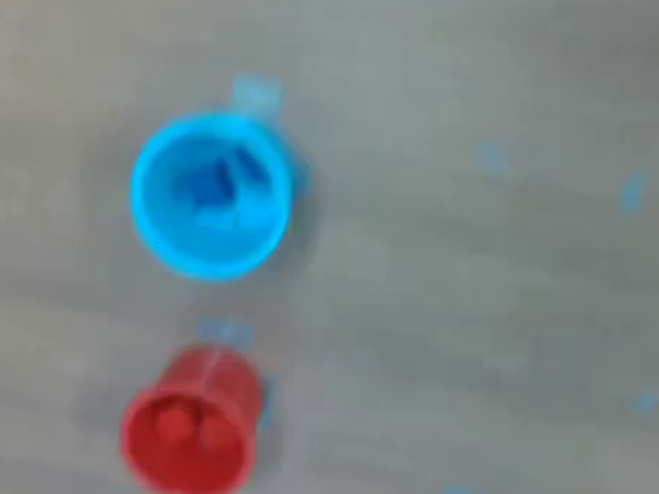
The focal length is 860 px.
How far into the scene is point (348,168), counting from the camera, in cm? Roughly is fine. approximately 59 cm
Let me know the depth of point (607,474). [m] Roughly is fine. approximately 0.65 m
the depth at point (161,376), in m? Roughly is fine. approximately 0.63 m
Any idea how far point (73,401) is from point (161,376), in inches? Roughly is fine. approximately 4 in
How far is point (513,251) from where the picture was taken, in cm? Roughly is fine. approximately 59 cm
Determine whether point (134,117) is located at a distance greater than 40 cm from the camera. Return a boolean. true
